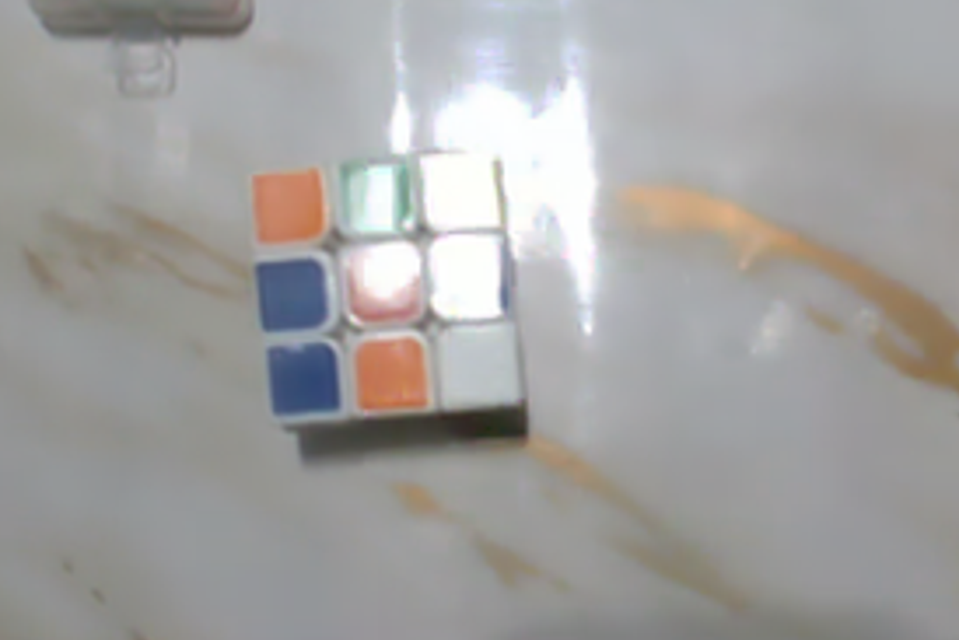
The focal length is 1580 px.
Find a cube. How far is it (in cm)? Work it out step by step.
Location: (386, 257)
Opposite edges: (256, 303), (514, 276)
Size in the image = sqrt((514 - 256)**2 + (303 - 276)**2) = 259 px
Actual size ~ 5.5 cm
Distance = focal length * actual size / size in the image = 1580 * 5.5 / 259 = 33.6 cm
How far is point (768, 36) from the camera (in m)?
0.39
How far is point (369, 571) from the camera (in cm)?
38.7
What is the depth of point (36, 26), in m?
0.39
